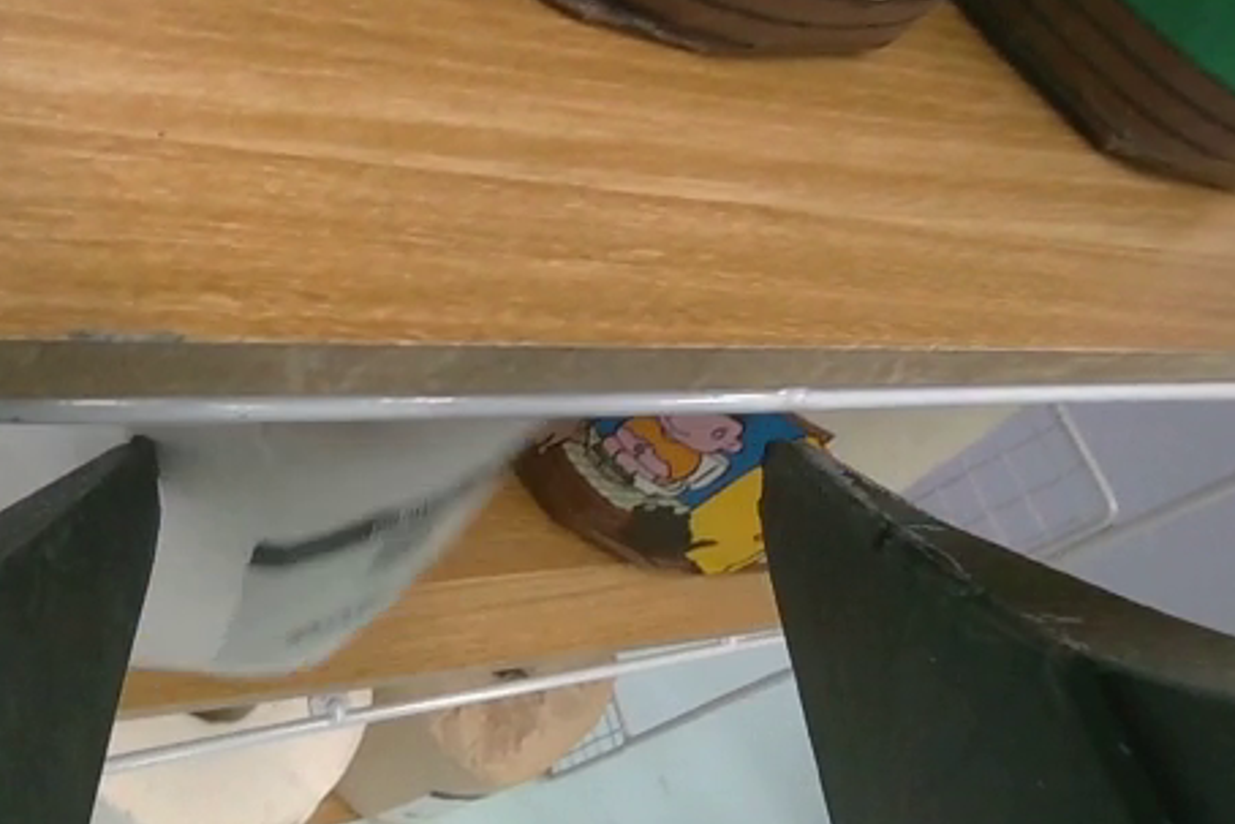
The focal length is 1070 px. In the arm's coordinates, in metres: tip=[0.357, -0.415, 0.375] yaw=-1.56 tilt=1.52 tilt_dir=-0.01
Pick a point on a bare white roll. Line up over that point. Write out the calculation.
Bare white roll: pixel (167, 822)
Where the gripper would land: (455, 469)
Gap right in the image: about 0.015 m, after correcting for the viewing angle (in raw pixels, the point is left of the landing spot)
Gap up in the image: about 0.003 m
Image right, in the arm's axes = (cos(yaw), sin(yaw)) = (cos(-1.56), sin(-1.56)) = (0.011, -1.000)
Image up, in the arm's axes = (-sin(yaw), cos(yaw)) = (1.000, 0.011)
Move = gap right * image right + gap up * image up = 0.015 * (0.011, -1.000) + 0.003 * (1.000, 0.011) = (0.003, -0.015) m
New position = tip + move = (0.357, -0.415) + (0.003, -0.015) = (0.360, -0.430) m
Length of the move = sqrt(0.003^2 + (-0.015)^2) = 0.015 m
Lined up before moving (within 0.02 m)? 0.015 < 0.02, so yes
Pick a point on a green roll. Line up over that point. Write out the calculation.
Green roll: pixel (1162, 1)
Where the gripper would land: (455, 469)
Gap right in the image: about 0.082 m
Gap up in the image: about 0.061 m
Image right, in the arm's axes = (cos(yaw), sin(yaw)) = (cos(-1.56), sin(-1.56)) = (0.011, -1.000)
Image up, in the arm's axes = (-sin(yaw), cos(yaw)) = (1.000, 0.011)
Move = gap right * image right + gap up * image up = 0.082 * (0.011, -1.000) + 0.061 * (1.000, 0.011) = (0.062, -0.081) m
New position = tip + move = (0.357, -0.415) + (0.062, -0.081) = (0.419, -0.496) m
Length of the move = sqrt(0.062^2 + (-0.081)^2) = 0.102 m
Lined up before moving (within 0.02 m)? 0.102 >= 0.02, so no
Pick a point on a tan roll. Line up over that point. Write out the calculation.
Tan roll: pixel (420, 768)
Where the gripper would land: (455, 469)
Gap right in the image: about 0.107 m, after correcting for the viewing angle (in raw pixels, the point is left of the landing spot)
Gap up in the image: about 0.034 m, after correcting for the viewing angle (in raw pixels, the point is below the landing spot)
Image right, in the arm's axes = (cos(yaw), sin(yaw)) = (cos(-1.56), sin(-1.56)) = (0.011, -1.000)
Image up, in the arm's axes = (-sin(yaw), cos(yaw)) = (1.000, 0.011)
Move = gap right * image right + gap up * image up = 0.107 * (0.011, -1.000) + 0.034 * (1.000, 0.011) = (0.035, -0.107) m
New position = tip + move = (0.357, -0.415) + (0.035, -0.107) = (0.392, -0.522) m
Length of the move = sqrt(0.035^2 + (-0.107)^2) = 0.113 m
Lined up before moving (within 0.02 m)? 0.113 >= 0.02, so no
